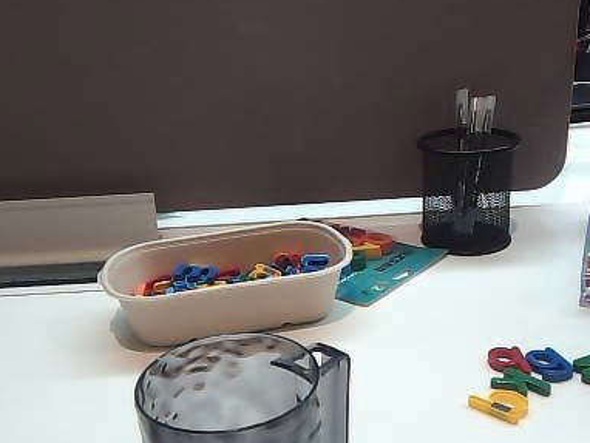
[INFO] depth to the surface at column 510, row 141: 25.0 in.
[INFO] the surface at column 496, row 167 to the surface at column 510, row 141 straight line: 1.3 in.
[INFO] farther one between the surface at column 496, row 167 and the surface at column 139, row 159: The surface at column 139, row 159.
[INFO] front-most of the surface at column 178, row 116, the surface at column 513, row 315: The surface at column 513, row 315.
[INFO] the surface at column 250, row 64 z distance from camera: 26.8 in.
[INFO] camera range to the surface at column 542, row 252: 24.6 in.
